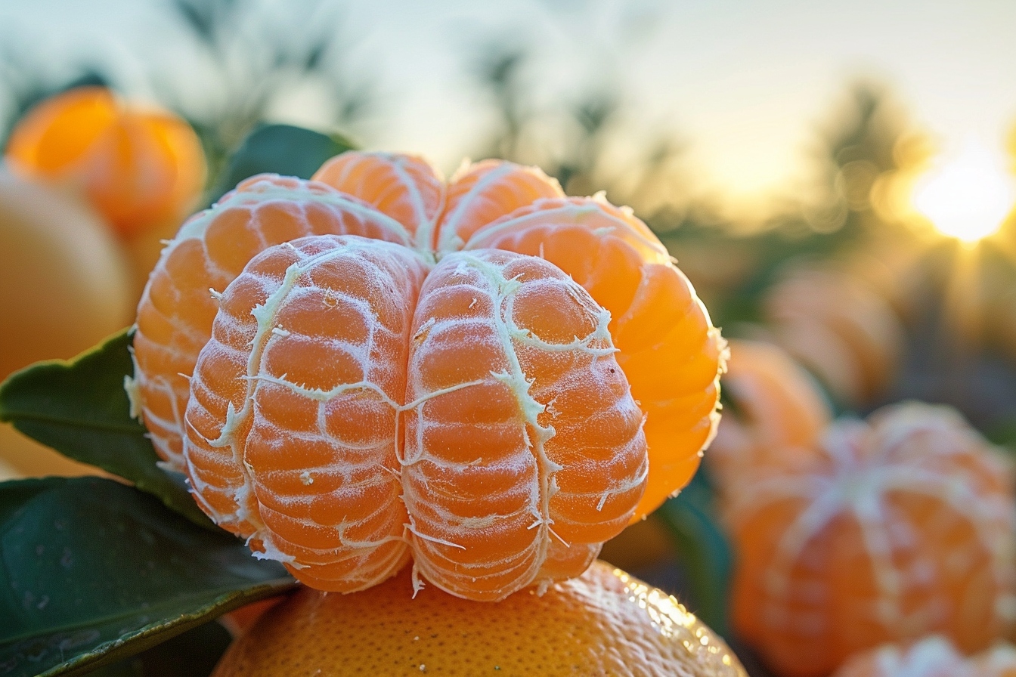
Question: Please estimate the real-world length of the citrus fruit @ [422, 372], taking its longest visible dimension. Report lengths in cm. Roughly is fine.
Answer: Maybe 6 cm.

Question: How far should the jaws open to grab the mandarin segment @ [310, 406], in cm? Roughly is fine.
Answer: Somewhere near 2 cm.

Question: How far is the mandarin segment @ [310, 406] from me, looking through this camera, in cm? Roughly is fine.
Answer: It's about 13 cm away.

